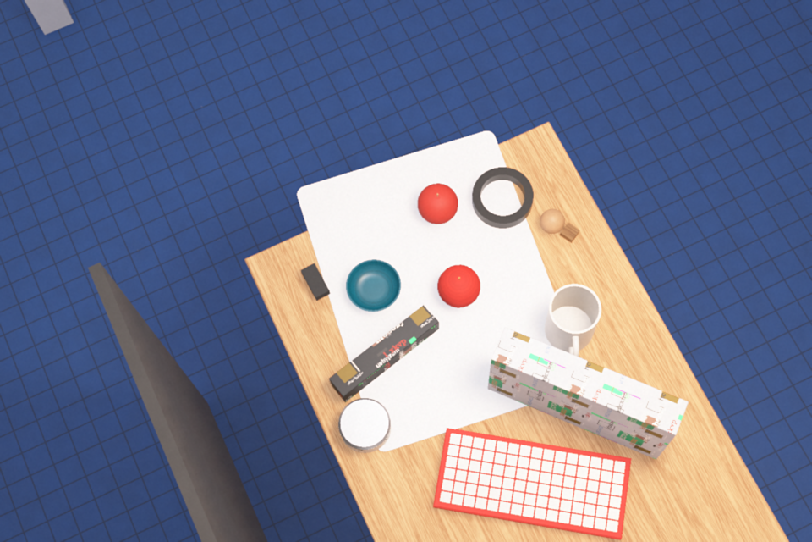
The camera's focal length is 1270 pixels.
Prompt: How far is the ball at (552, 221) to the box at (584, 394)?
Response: 0.37 m

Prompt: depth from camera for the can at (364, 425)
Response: 2.05 m or so.

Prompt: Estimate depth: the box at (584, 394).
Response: About 1.90 m from the camera.

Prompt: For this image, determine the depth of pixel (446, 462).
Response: I'd say 2.04 m.

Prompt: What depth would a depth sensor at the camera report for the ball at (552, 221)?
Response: That's 2.15 m.

